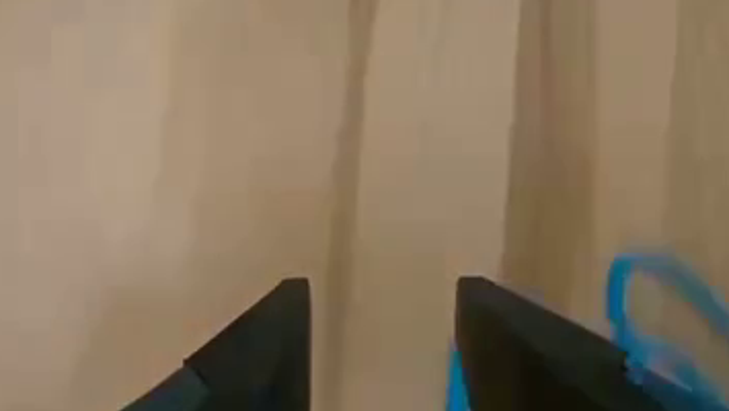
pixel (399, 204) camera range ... 7.0 in.
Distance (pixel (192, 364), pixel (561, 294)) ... 5.3 in.
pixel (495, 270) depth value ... 7.2 in.
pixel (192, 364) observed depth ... 2.9 in.
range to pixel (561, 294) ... 7.3 in.
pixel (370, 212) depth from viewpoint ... 7.0 in.
